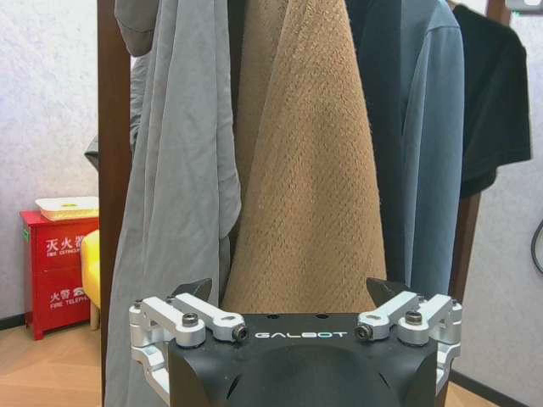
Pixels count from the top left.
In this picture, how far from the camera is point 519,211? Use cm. Its depth is about 135.2 centimetres.
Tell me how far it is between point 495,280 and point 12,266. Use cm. Somewhere around 219.7 centimetres.
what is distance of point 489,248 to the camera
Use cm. About 143.3 centimetres from the camera.
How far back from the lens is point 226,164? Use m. Roughly 0.277 metres.
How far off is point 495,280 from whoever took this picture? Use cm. Looks like 142.6 centimetres.
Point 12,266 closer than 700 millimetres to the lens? no
